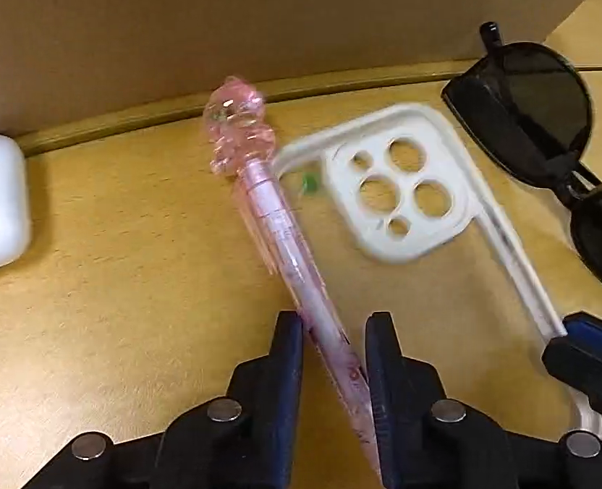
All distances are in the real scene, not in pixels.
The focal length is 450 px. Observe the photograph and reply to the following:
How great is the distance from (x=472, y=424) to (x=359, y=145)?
113 millimetres

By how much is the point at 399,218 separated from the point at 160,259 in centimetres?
8.3

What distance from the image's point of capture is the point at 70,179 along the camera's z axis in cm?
13.5

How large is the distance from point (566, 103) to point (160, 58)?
14.8 centimetres

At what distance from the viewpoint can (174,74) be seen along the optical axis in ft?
0.425

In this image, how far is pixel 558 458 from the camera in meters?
0.066

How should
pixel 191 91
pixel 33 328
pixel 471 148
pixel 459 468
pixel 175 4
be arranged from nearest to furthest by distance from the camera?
1. pixel 459 468
2. pixel 175 4
3. pixel 33 328
4. pixel 191 91
5. pixel 471 148

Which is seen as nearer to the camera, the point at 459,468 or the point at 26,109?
the point at 459,468

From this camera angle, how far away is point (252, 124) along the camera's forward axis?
130mm

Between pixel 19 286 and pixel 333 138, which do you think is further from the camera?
pixel 333 138

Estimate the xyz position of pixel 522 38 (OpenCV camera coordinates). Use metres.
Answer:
(0.108, -0.100, 0.182)

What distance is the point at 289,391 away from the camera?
0.090 metres

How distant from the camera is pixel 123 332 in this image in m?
0.124

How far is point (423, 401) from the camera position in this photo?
0.280ft

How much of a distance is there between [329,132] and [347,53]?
0.031 metres

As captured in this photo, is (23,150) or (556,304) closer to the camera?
(23,150)

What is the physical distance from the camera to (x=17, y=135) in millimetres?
127

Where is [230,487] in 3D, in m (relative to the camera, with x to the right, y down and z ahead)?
(-0.013, 0.042, 0.067)

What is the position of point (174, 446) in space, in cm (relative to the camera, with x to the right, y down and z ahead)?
(-2.2, 3.6, 7.0)

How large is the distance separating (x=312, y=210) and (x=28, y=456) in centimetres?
12.4

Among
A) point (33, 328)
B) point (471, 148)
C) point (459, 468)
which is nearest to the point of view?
point (459, 468)

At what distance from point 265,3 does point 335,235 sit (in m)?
0.078

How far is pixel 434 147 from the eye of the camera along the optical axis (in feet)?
0.555
